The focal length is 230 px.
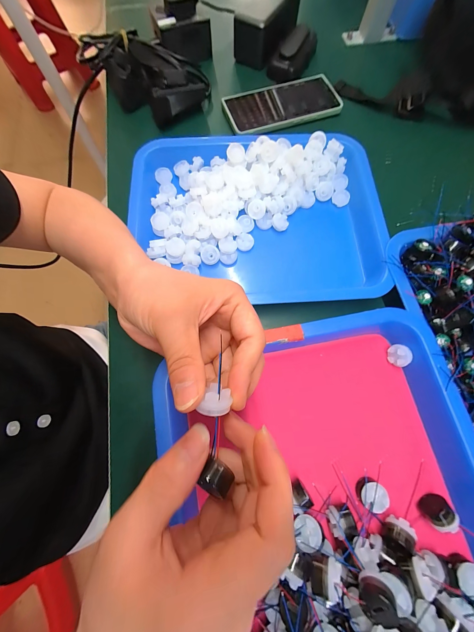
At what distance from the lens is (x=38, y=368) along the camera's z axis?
22.2 centimetres

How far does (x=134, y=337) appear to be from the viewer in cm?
16.5

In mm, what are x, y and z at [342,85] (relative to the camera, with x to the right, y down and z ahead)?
(158, -345, 349)

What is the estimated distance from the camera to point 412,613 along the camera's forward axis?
15.3 centimetres

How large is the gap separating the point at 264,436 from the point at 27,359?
9.09 inches

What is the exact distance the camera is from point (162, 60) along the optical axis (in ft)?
1.01

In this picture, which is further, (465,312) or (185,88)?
(185,88)

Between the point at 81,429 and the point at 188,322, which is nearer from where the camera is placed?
the point at 188,322

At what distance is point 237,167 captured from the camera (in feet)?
0.90

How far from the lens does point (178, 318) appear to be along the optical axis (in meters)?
0.13

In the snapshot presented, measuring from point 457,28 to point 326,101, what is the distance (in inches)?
6.26

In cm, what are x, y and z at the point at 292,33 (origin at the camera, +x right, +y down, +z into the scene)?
(8.2, -41.8, 34.4)

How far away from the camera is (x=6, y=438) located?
19.2 cm

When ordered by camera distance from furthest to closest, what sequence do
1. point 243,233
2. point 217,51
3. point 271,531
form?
point 217,51 → point 243,233 → point 271,531

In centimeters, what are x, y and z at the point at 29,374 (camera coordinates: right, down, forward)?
(-19.1, 5.4, 21.5)

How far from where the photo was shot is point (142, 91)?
32.6cm

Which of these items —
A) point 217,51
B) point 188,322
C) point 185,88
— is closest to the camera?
point 188,322

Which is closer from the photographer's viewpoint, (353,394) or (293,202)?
(353,394)

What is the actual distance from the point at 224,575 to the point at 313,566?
0.12 m

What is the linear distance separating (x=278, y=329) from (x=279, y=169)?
19.1 centimetres

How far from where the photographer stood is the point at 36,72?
117.0 cm

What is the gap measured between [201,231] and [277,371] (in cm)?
17.6

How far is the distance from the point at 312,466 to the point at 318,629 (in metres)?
0.09
